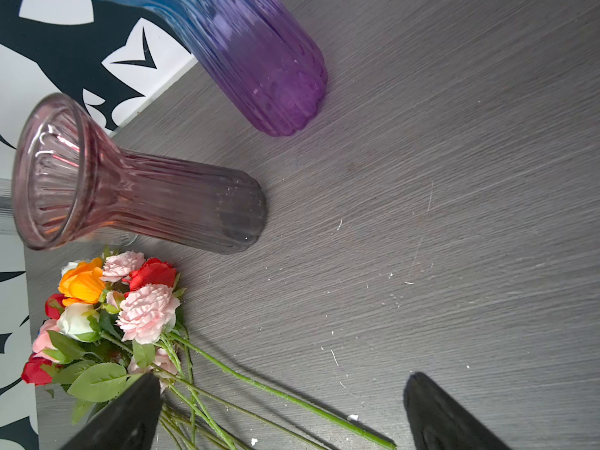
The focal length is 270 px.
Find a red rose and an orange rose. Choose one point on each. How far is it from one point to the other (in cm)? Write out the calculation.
Red rose: at (157, 273), depth ≈ 38.1 cm
Orange rose: at (83, 286), depth ≈ 39.6 cm
Offset across the image ≈ 11.8 cm
Depth offset = 39.6 - 38.1 = 1.5 cm
Total distance = √(offset across the image² + depth offset²) = √(11.8² + 1.5²) = 11.9 cm
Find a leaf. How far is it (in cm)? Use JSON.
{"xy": [99, 383], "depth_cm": 36.1}
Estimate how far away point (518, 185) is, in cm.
22.8
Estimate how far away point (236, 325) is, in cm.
35.7
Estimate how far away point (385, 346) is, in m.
0.269
